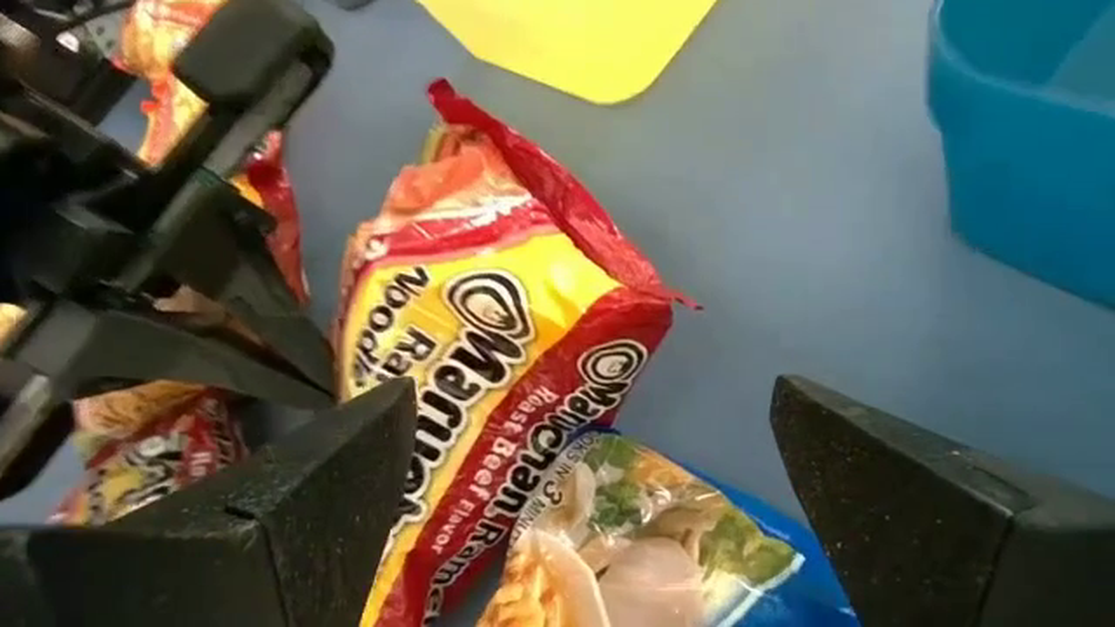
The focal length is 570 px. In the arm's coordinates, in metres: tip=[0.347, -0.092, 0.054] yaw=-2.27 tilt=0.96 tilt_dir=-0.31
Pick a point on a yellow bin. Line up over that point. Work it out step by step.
Yellow bin: at (594, 46)
Spot straight below the gripper: (667, 446)
Error right in the picture: about -0.014 m
Error up in the picture: about 0.155 m
Picture right, in the arm's axes = (cos(yaw), sin(yaw)) = (cos(-2.27), sin(-2.27)) = (-0.644, -0.765)
Picture up, in the arm's axes = (-sin(yaw), cos(yaw)) = (0.765, -0.644)
Move = error right * picture right + error up * picture up = -0.014 * (-0.644, -0.765) + 0.155 * (0.765, -0.644) = (0.128, -0.089) m
New position = tip + move = (0.347, -0.092) + (0.128, -0.089) = (0.475, -0.181) m
Length of the move = sqrt(0.128^2 + (-0.089)^2) = 0.156 m
Lined up to begin with (within 0.02 m)? 0.156 >= 0.02, so no
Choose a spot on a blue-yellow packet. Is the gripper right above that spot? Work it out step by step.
Blue-yellow packet: at (648, 549)
Spot straight below the gripper: (667, 446)
Error right in the picture: about -0.002 m
Error up in the picture: about -0.023 m
Picture right, in the arm's axes = (cos(yaw), sin(yaw)) = (cos(-2.27), sin(-2.27)) = (-0.644, -0.765)
Picture up, in the arm's axes = (-sin(yaw), cos(yaw)) = (0.765, -0.644)
Move = error right * picture right + error up * picture up = -0.002 * (-0.644, -0.765) + (-0.023) * (0.765, -0.644) = (-0.016, 0.016) m
New position = tip + move = (0.347, -0.092) + (-0.016, 0.016) = (0.331, -0.076) m
Length of the move = sqrt((-0.016)^2 + 0.016^2) = 0.023 m
Lined up (within 0.02 m)? 0.023 >= 0.02, so no
